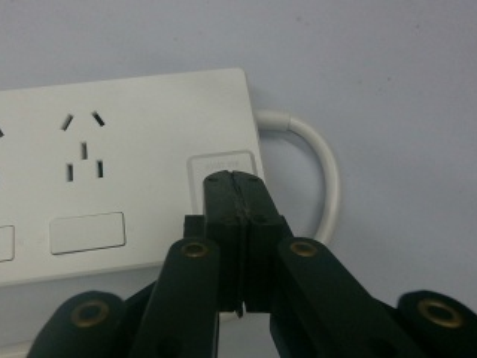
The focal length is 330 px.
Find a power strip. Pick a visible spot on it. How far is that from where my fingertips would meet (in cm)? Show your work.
Where the fingertips would meet: at (227, 197), depth ≈ 11.2 cm
Power strip: at (45, 176), depth ≈ 13.7 cm
Forward = object depth − fingertip depth = 13.7 − 11.2 = 2.5 cm
Right of the fingertips ≈ -7.5 cm
Down from the fingertips ≈ -0.7 cm
Total distance = √(forward² + right² + down²) = √(2.5² + (-7.5)² + (-0.7)²) = 7.9 cm
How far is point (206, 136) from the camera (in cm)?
14.4
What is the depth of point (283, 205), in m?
0.162
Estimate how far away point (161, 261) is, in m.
0.130
